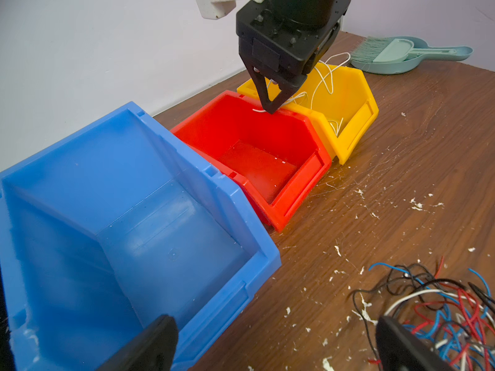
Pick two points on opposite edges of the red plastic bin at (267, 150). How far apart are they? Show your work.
Real size ≈ 18.8 cm
Edges: (213, 99), (308, 193)
Size in pixels = √((308 - 213)² + (193 - 99)²) = 134 px
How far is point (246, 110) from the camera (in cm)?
31.0
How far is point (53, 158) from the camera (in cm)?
22.1
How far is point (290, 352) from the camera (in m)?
0.193
